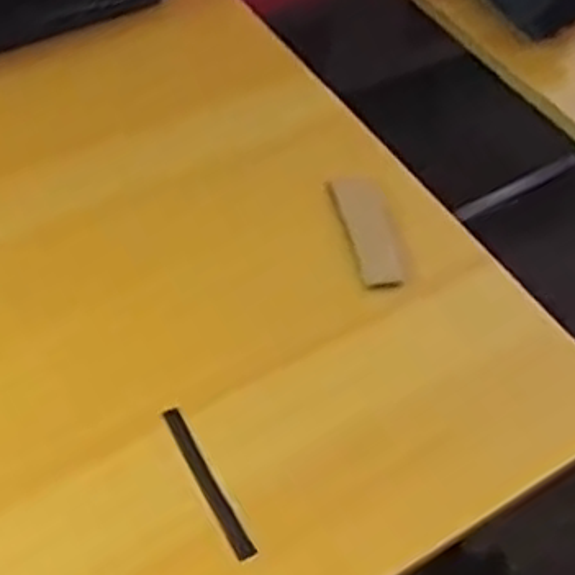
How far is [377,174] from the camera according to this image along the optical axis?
2.004 ft

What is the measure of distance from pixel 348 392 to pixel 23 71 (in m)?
0.321

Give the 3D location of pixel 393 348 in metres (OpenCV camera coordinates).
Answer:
(0.065, 0.036, 0.602)

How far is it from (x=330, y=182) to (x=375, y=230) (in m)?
0.044

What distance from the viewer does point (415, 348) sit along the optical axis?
1.957ft

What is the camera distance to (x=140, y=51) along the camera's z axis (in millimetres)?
676

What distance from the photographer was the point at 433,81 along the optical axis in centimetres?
115.6

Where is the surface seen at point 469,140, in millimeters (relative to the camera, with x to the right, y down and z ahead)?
(228, -187, 1201)

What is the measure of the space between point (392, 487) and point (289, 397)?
0.277 ft

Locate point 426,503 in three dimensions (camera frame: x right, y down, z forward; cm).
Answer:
(8.5, 13.3, 62.7)

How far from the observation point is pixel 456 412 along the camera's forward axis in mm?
601

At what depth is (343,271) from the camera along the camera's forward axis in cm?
59.5

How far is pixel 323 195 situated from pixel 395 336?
9.8 cm

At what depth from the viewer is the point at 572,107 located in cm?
99.5

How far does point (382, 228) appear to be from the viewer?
1.962ft

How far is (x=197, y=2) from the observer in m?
0.702
